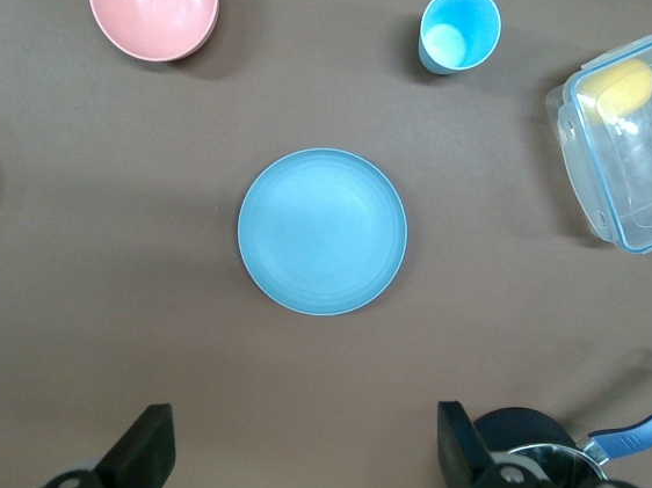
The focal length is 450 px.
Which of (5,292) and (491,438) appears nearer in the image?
(491,438)

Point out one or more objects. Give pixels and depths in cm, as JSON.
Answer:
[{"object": "light blue plate", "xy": [324, 231], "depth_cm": 54.5}]

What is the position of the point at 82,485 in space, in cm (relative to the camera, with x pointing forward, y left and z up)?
(10.4, 5.6, -5.6)

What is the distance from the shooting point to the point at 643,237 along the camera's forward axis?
0.464 meters

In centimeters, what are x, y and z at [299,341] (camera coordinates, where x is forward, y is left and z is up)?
(57.7, 3.3, -12.5)

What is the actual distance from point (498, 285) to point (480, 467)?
47.4 cm

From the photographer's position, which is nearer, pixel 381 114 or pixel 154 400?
pixel 381 114

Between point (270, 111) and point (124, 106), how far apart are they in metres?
0.175

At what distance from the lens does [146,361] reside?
59.0 cm

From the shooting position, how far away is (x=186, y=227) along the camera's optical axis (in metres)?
0.558

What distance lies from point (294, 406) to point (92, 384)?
27.0cm

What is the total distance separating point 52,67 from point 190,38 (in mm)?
175

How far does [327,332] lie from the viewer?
0.573 metres

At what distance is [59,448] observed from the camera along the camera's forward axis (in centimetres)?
61.8

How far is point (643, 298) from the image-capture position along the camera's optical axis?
0.544 meters

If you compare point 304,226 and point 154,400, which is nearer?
point 304,226

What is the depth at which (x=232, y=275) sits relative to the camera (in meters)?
0.566

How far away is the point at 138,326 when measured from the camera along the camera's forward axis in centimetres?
58.3
